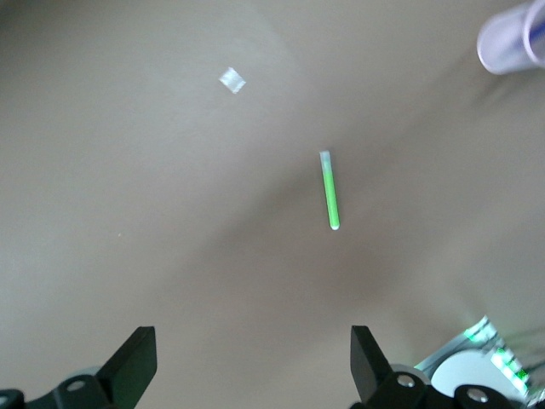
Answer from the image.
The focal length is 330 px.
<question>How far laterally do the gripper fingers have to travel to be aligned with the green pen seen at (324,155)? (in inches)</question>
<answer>3.5 inches to the right</answer>
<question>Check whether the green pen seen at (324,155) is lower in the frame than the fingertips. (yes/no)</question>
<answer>no</answer>
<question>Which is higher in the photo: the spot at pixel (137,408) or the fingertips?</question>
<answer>the fingertips</answer>
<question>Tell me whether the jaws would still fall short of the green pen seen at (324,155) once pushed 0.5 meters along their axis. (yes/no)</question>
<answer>no</answer>
